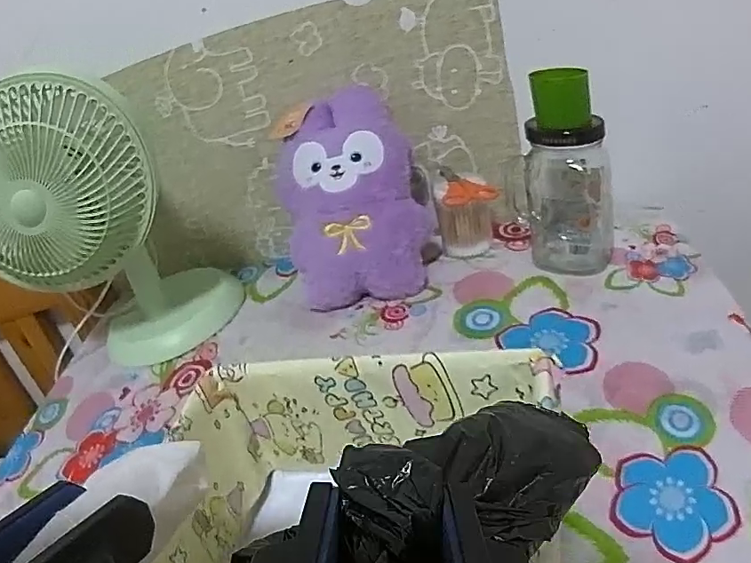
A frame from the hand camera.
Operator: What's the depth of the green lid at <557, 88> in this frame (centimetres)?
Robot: 39.4
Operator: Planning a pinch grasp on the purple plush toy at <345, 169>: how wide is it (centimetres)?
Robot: 12.0
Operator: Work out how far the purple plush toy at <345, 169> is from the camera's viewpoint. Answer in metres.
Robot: 0.490
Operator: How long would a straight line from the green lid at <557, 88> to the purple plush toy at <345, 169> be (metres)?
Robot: 0.208
